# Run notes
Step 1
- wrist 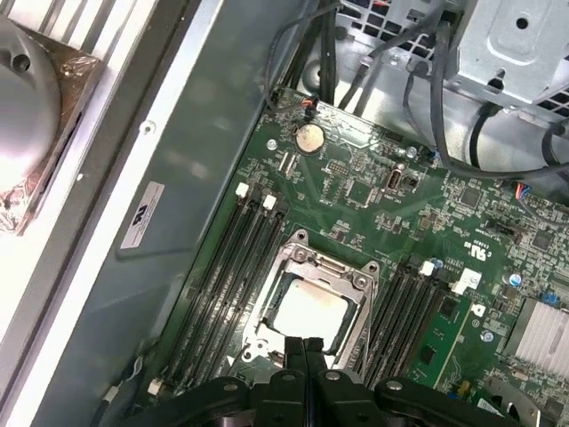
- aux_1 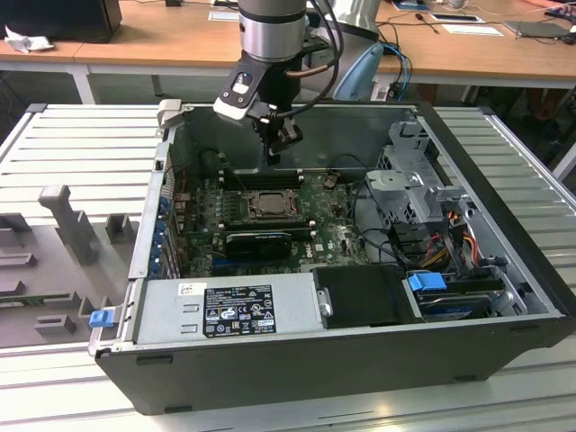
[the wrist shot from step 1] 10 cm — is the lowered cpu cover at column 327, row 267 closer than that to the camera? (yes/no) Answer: No
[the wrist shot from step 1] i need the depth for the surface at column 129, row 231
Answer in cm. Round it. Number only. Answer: 14
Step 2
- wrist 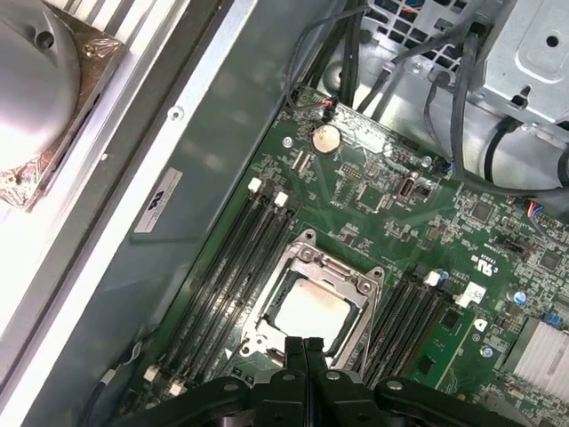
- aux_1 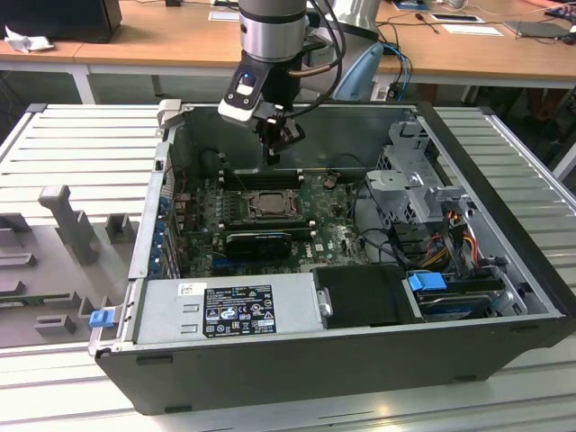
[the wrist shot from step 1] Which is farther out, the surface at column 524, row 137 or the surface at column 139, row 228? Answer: surface at column 524, row 137
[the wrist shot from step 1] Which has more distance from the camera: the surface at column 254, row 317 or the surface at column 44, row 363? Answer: surface at column 254, row 317
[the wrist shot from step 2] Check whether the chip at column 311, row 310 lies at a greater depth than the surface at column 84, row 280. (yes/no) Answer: Yes
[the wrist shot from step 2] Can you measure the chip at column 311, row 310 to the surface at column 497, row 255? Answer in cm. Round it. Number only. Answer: 14
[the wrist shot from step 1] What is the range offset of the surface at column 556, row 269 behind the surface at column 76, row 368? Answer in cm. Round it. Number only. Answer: 10
